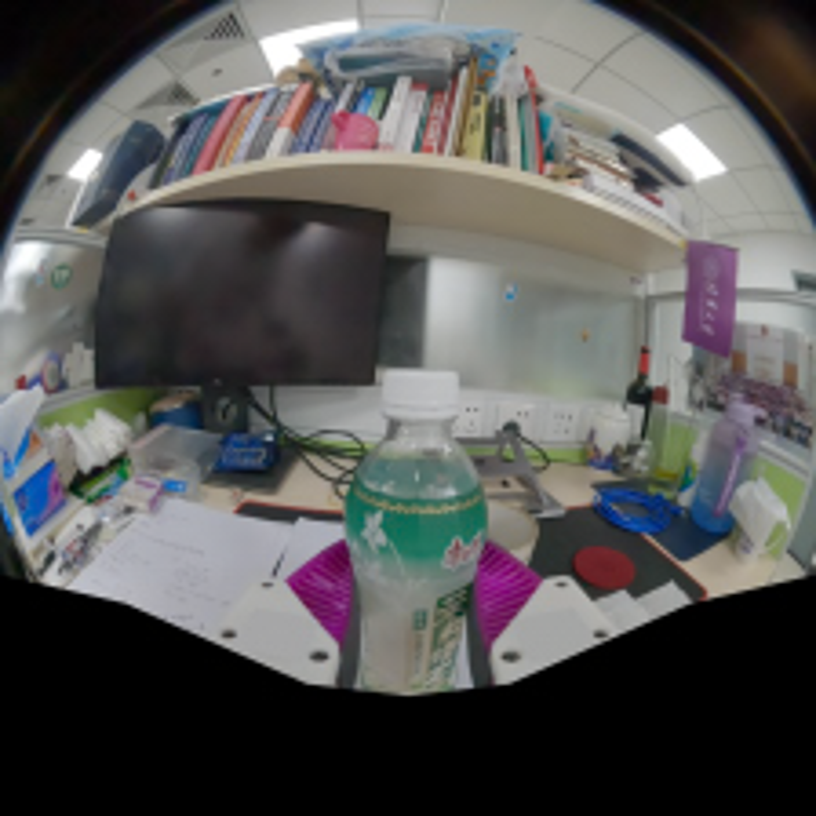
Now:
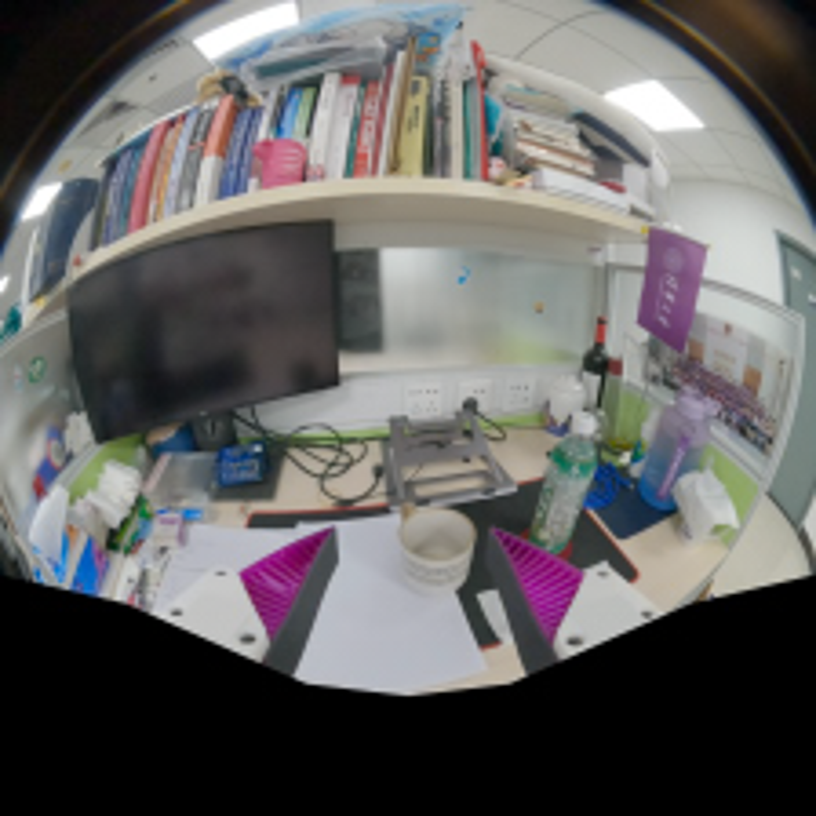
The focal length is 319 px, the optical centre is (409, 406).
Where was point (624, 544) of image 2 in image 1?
[687, 565]
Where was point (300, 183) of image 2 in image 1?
[372, 151]
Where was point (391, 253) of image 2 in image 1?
[441, 262]
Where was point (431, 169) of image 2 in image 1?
[491, 162]
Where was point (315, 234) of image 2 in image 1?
[372, 223]
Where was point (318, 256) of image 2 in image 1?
[372, 244]
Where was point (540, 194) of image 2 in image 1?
[590, 195]
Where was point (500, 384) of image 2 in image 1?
[544, 410]
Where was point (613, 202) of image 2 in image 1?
[654, 212]
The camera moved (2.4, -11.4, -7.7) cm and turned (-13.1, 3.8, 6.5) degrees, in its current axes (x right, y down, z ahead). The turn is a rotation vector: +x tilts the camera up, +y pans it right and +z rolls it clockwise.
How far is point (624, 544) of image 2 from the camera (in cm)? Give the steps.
Match in image 1: (687, 565)
Lens distortion: too large to triangulate
Depth: about 38.3 cm
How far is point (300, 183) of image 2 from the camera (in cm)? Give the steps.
Match in image 1: (372, 151)
Lens distortion: too large to triangulate
Depth: about 31.9 cm
